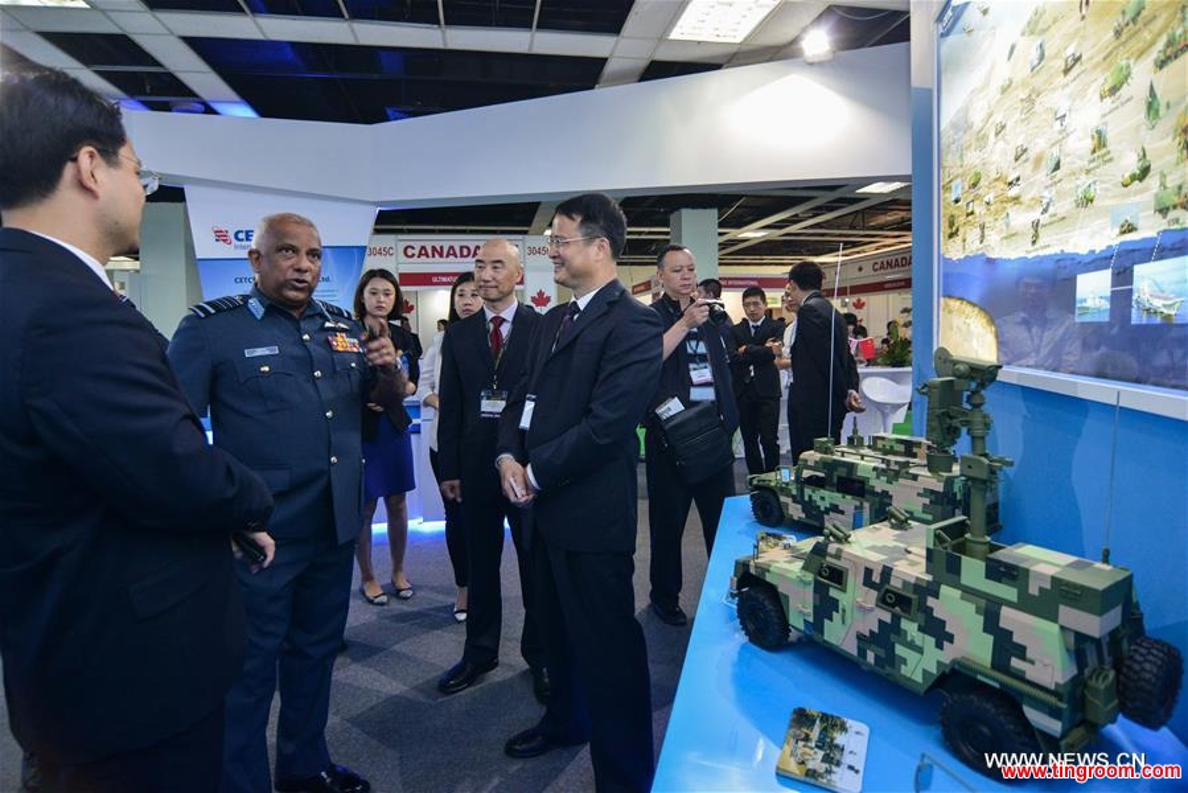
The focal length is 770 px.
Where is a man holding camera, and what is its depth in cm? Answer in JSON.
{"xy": [675, 395], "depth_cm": 333.5}
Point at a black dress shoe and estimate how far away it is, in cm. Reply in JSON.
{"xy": [534, 743], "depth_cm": 253.2}
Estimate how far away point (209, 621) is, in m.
1.516
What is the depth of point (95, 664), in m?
1.401
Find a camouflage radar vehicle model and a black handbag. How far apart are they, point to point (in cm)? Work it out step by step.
Camouflage radar vehicle model: at (969, 607), depth: about 149.0 cm
Black handbag: at (698, 442), depth: about 307.9 cm
Offset across the image: about 38.4 cm
Depth offset = 307.9 - 149.0 = 158.9 cm
Distance = sqrt(offset across the image^2 + depth offset^2) = sqrt(38.4^2 + 158.9^2) = 163.5 cm
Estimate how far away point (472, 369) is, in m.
2.967
